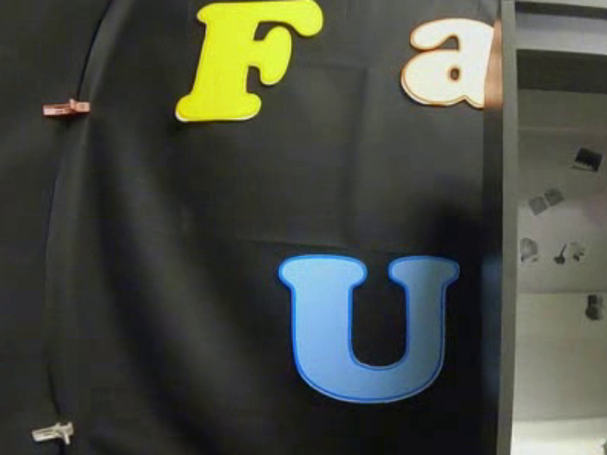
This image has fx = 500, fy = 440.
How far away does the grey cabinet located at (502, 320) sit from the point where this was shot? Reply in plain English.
Looking through the camera, the grey cabinet located at (502, 320) is about 436 millimetres away.

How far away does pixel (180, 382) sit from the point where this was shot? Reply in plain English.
Looking through the camera, pixel (180, 382) is about 862 millimetres away.

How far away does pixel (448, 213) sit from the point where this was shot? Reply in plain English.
Looking through the camera, pixel (448, 213) is about 865 millimetres away.

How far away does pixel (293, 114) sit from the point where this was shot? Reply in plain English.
Looking through the camera, pixel (293, 114) is about 916 millimetres away.

